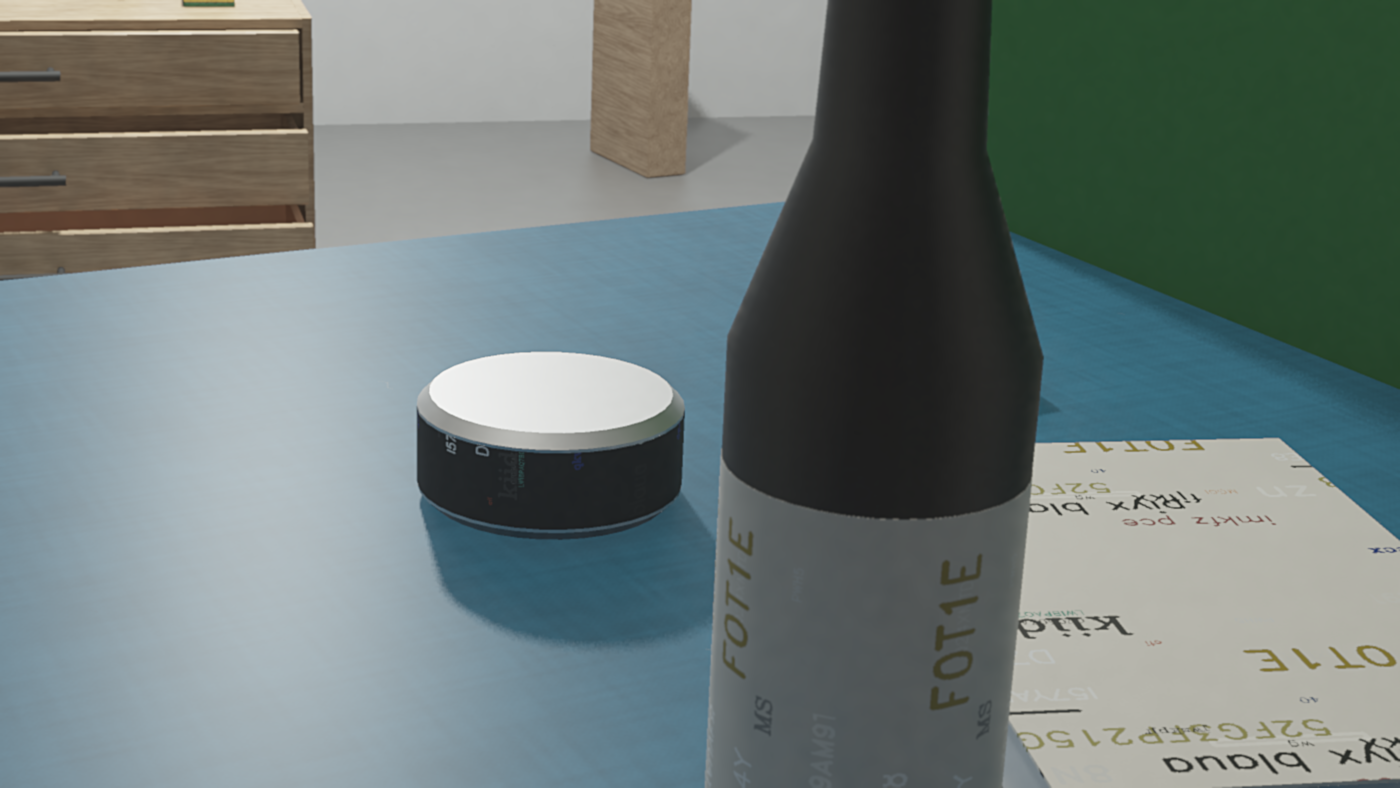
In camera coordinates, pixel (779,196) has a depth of 369 centimetres.
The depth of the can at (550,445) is 65 centimetres.
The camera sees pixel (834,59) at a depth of 39 centimetres.
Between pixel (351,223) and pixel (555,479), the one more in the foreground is pixel (555,479).
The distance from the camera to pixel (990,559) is 40 centimetres.
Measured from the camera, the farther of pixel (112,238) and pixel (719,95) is pixel (719,95).
